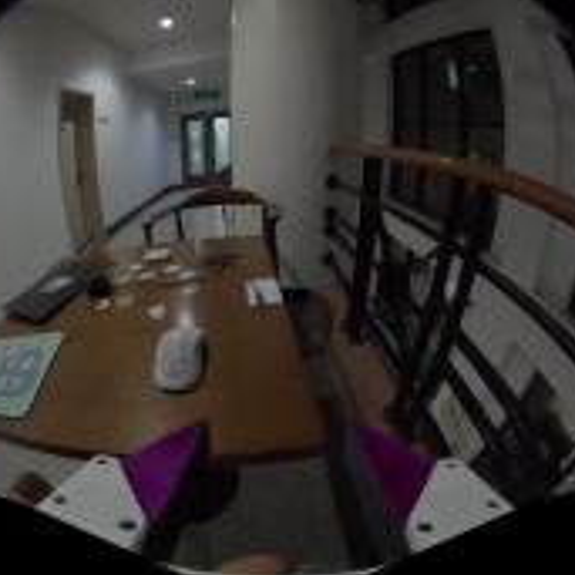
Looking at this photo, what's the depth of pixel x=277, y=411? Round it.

1 foot

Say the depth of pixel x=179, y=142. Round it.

20 feet

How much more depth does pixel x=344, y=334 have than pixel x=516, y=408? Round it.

4 feet

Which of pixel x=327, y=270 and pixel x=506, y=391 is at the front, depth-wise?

Pixel x=506, y=391

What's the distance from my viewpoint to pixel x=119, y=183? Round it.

13 feet

